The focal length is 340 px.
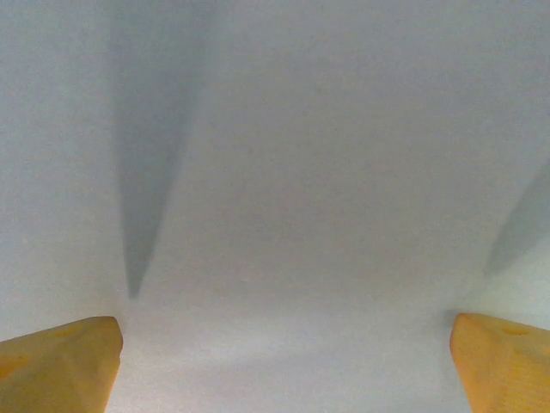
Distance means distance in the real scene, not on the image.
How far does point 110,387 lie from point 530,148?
0.401 feet

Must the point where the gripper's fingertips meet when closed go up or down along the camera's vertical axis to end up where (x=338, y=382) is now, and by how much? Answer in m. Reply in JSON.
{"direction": "down", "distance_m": 0.021}

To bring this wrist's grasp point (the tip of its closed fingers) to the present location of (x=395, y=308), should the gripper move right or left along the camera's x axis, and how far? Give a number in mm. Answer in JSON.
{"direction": "right", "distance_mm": 32}

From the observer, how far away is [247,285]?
0.093 meters

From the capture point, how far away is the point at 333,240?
88mm

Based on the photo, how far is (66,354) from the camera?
0.072 m

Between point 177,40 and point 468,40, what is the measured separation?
61 millimetres

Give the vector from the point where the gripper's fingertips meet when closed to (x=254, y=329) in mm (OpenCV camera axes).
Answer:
(-8, 1, 6)

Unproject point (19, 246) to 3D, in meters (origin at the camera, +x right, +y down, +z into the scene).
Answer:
(-0.069, 0.010, 0.088)

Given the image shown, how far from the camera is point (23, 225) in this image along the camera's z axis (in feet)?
0.281

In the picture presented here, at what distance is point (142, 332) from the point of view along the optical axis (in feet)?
0.324

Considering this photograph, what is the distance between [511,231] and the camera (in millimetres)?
87

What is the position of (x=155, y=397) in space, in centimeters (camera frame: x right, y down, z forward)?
(-4.0, 6.2, 10.9)

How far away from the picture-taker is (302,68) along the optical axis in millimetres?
72

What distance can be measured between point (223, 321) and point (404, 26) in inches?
3.42

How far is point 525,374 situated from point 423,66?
6.6cm

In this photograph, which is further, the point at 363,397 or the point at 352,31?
the point at 363,397

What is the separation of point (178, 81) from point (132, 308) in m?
0.064

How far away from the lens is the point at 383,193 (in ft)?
0.272

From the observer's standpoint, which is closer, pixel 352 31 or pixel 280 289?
pixel 352 31

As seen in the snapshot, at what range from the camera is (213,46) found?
0.071 m

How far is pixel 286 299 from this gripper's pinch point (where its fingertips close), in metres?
0.009

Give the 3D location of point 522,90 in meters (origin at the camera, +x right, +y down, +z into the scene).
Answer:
(0.054, -0.026, 0.074)

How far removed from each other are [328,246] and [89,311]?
71 millimetres
